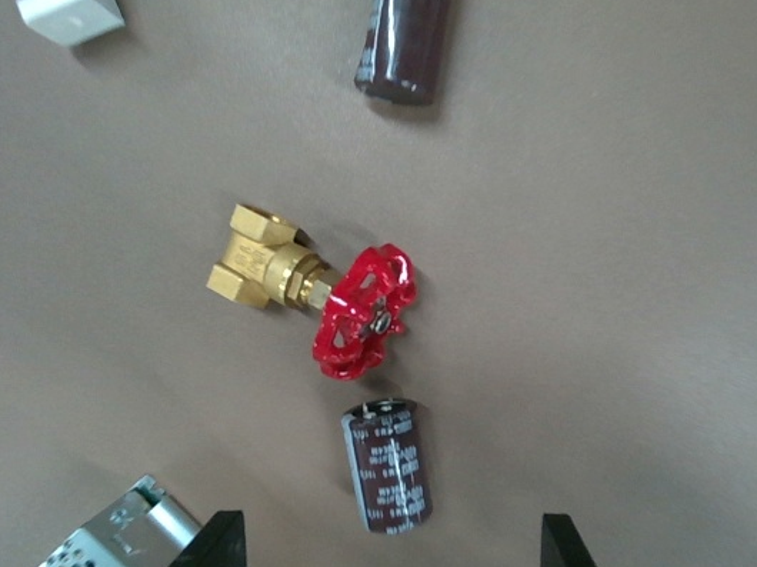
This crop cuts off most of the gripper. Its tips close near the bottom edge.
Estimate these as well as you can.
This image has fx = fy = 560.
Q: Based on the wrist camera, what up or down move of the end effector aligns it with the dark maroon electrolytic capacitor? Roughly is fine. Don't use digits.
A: Up by one centimetre
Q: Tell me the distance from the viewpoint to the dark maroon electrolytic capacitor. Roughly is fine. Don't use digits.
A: Twenty-one centimetres
